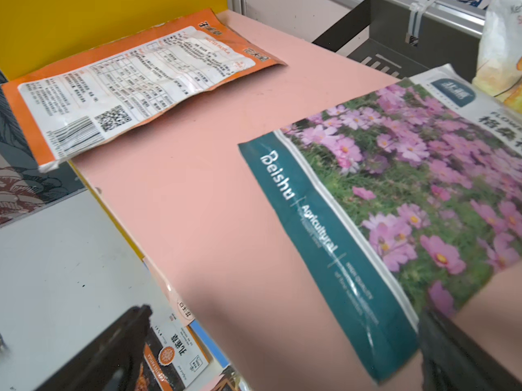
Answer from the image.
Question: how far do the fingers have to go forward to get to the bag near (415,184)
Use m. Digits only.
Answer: 0.051

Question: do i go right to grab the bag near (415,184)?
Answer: Yes.

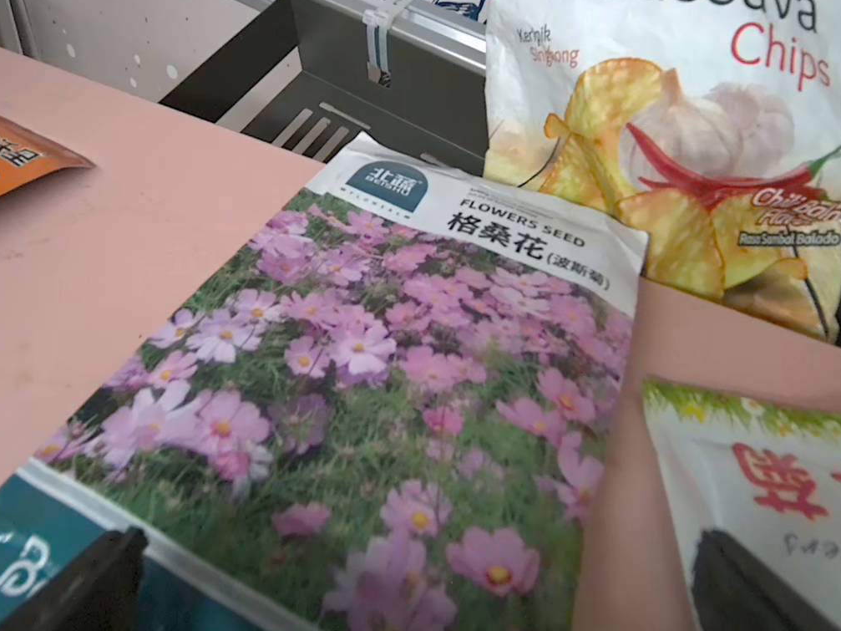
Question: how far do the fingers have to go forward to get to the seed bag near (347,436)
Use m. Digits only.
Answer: 0.030

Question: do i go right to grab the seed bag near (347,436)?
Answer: No.

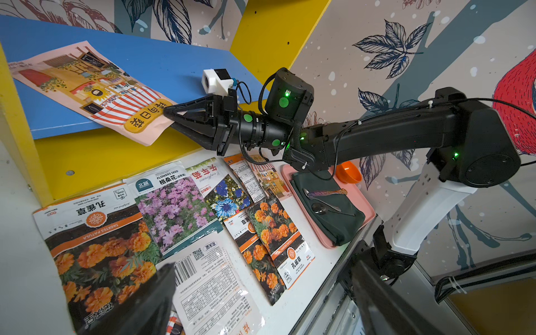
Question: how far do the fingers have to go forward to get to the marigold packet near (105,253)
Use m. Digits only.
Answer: 0.124

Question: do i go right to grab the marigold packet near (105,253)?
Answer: No.

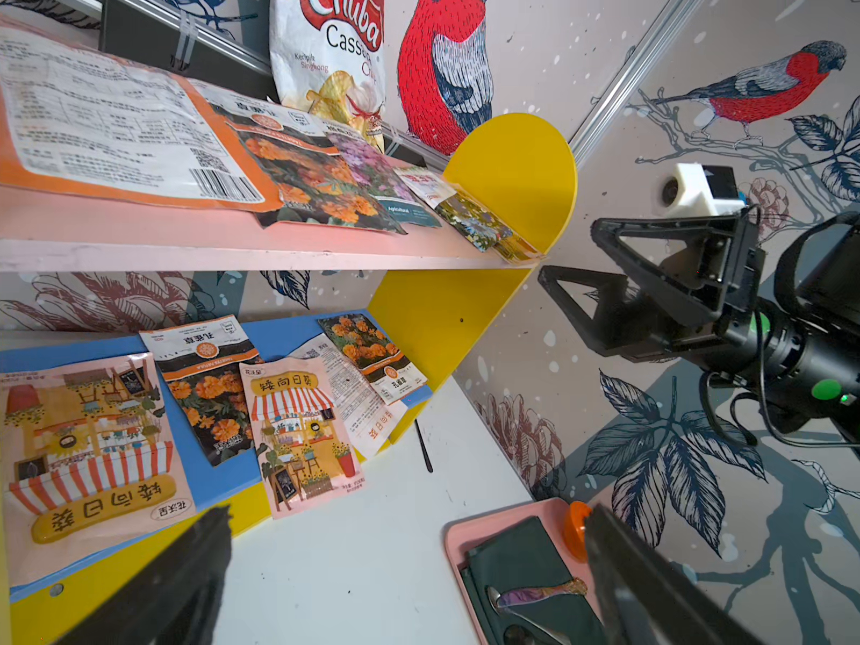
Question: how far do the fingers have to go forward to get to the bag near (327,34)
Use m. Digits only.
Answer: 0.396

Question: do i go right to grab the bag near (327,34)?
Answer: No.

